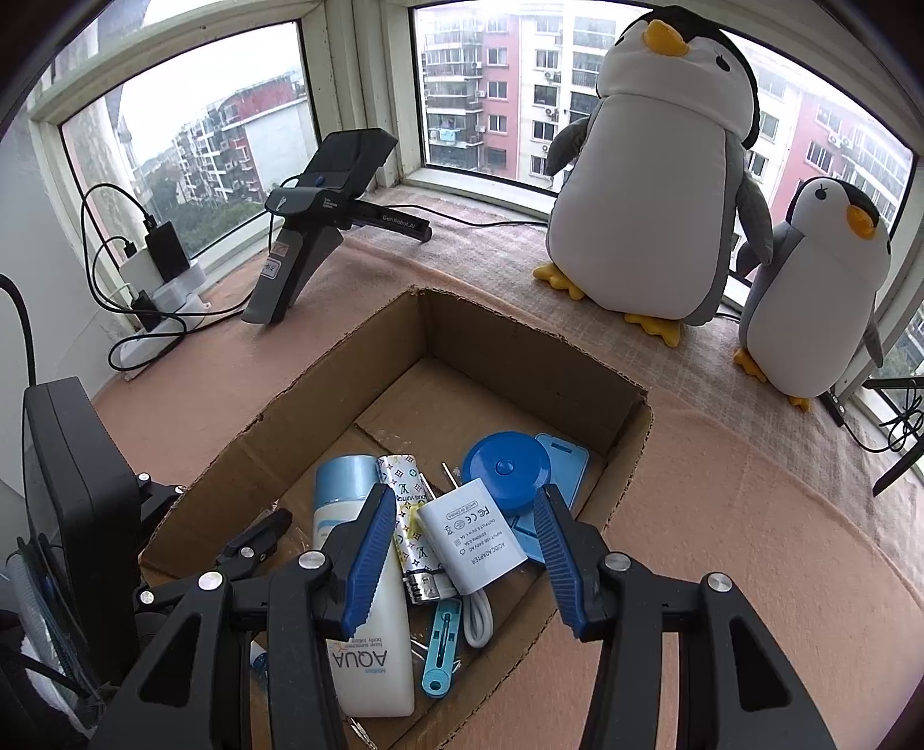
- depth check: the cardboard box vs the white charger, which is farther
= cardboard box
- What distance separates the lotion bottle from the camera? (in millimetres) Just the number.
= 133
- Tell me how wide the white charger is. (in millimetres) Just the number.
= 36
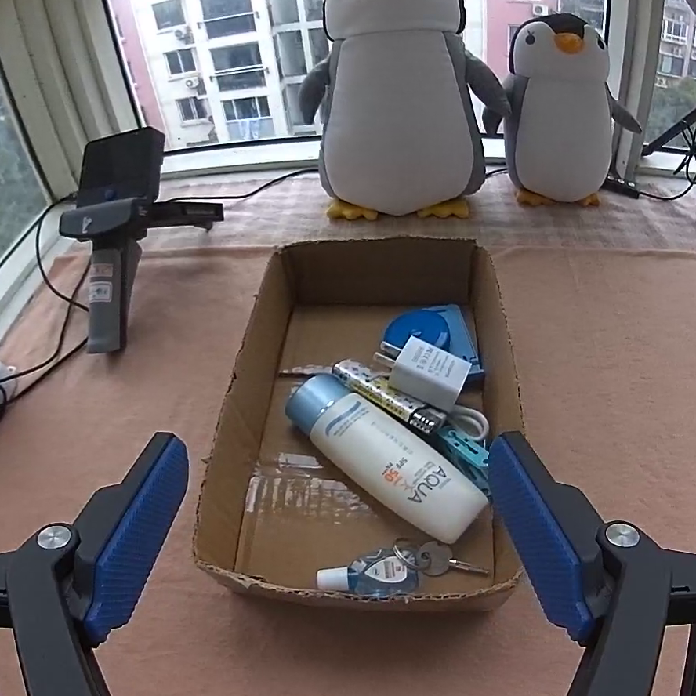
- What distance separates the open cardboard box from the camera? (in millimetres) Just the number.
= 276
